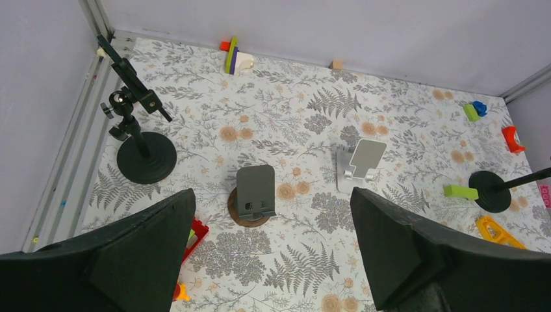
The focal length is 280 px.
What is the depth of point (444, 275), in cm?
6.8
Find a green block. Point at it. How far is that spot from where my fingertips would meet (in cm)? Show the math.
Where the fingertips would meet: at (272, 194), depth ≈ 14.9 cm
Green block: at (454, 191), depth ≈ 67.3 cm
Ahead = object depth - fingertip depth = 67.3 - 14.9 = 52.4 cm
Right of the fingertips ≈ 43.4 cm
Down from the fingertips ≈ 6.0 cm
Total distance = √(ahead² + right² + down²) = √(52.4² + 43.4² + 6.0²) = 68.3 cm
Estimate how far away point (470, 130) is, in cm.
80.2
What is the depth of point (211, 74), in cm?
68.4
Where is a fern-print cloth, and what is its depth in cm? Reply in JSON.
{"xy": [272, 116], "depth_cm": 67.4}
